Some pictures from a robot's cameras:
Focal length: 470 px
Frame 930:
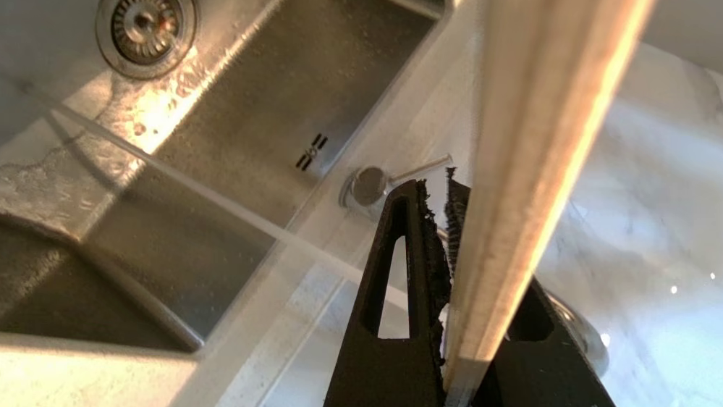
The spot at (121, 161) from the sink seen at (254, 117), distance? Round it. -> ~16 cm
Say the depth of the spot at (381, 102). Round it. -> ~57 cm
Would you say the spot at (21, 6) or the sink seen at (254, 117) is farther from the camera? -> The sink seen at (254, 117)
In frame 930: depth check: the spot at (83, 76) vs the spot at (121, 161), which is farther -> The spot at (121, 161)
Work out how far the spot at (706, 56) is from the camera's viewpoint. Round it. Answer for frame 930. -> ~62 cm
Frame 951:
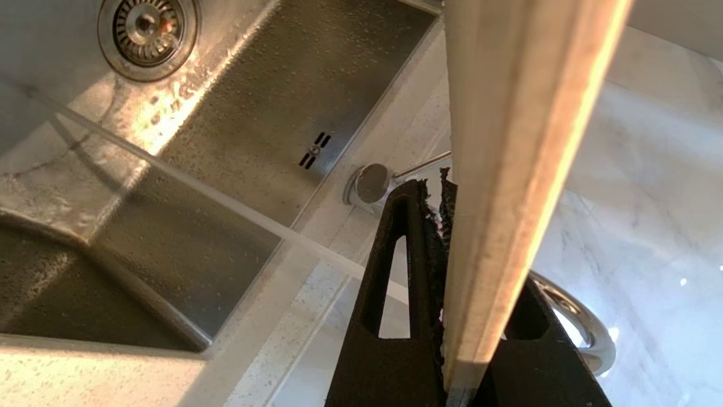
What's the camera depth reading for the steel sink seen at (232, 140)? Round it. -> ~58 cm
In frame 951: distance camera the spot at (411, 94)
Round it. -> ~59 cm
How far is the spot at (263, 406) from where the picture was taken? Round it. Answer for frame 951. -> ~55 cm
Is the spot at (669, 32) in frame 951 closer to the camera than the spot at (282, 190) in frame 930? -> No
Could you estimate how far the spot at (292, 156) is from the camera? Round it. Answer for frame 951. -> ~56 cm
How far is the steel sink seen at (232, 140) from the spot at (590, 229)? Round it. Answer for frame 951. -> ~46 cm
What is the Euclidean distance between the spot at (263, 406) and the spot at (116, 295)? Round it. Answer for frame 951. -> ~21 cm
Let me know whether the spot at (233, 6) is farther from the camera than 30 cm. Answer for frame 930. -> Yes
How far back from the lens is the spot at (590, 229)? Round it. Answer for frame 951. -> ~57 cm
